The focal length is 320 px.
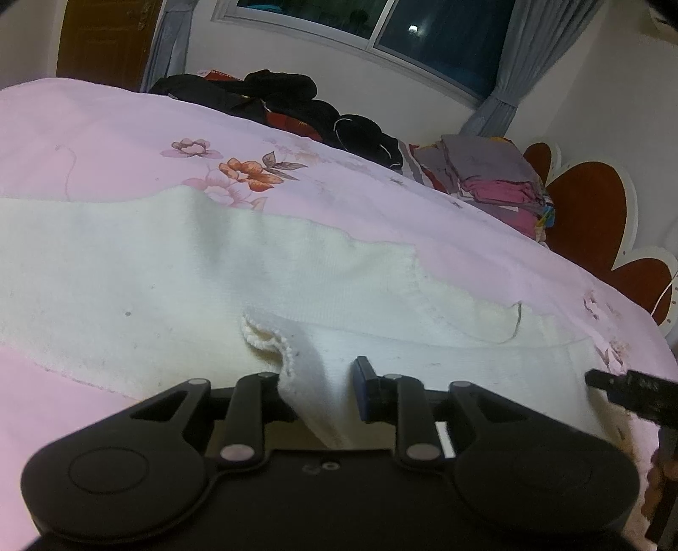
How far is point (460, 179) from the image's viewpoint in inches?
50.26

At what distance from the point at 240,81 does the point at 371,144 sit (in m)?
0.63

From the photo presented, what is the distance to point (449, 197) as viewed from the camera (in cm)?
44.9

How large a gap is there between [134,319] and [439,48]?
2.00 m

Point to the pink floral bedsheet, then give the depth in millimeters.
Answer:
(106, 126), 241 millimeters

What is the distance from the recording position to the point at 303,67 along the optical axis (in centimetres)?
143.5

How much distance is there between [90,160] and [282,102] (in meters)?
1.06

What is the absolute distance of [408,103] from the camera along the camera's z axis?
1576mm

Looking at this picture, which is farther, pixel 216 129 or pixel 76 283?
pixel 216 129

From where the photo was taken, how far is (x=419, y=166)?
1.42 metres

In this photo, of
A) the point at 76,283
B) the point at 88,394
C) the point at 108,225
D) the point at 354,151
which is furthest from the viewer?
the point at 354,151

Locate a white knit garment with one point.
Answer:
[169, 263]

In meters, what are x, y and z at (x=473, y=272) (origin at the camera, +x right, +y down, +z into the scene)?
(0.147, -0.015, 0.302)

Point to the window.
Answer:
[423,30]

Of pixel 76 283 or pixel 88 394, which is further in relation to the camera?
pixel 76 283

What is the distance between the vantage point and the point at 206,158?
0.26 meters

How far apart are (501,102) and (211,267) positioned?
1972 mm

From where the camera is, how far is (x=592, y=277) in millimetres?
524

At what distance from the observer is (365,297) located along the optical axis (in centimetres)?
21.4

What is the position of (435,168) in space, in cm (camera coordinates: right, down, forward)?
(51.2, -58.6, 142.4)
